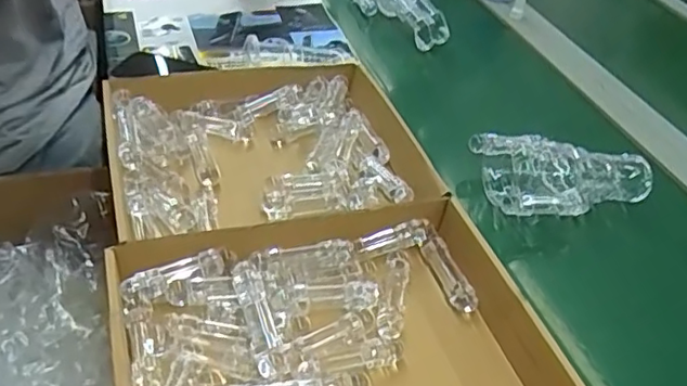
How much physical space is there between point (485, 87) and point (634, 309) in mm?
609

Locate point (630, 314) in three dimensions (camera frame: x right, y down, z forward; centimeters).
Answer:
(35.6, 15.1, 80.7)

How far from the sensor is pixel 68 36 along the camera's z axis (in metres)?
1.044

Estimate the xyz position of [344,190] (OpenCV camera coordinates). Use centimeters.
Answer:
(0.1, -0.3, 67.7)

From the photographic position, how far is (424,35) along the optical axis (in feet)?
3.310

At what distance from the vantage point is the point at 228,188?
699 millimetres

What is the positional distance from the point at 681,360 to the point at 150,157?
65.9cm

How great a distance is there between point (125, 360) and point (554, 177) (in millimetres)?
480

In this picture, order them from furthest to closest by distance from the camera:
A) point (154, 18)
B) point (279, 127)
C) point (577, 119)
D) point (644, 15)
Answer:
point (644, 15) → point (577, 119) → point (154, 18) → point (279, 127)

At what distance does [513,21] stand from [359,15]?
0.272 m

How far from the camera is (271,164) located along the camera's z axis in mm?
733

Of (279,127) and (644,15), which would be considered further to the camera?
(644,15)

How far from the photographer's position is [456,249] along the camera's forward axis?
61.4cm

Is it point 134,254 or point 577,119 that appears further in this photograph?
point 577,119

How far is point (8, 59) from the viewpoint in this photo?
902mm

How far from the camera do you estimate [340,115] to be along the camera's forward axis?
2.480 ft

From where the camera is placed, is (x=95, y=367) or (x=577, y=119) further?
(x=577, y=119)

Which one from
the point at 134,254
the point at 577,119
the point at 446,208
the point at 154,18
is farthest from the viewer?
the point at 577,119

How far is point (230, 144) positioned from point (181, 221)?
148mm

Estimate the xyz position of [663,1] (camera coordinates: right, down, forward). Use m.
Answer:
(0.673, -0.402, 1.365)

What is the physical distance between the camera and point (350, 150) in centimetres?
73.2

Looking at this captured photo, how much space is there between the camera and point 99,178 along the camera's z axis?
823 mm

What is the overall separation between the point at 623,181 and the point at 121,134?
1.769 ft
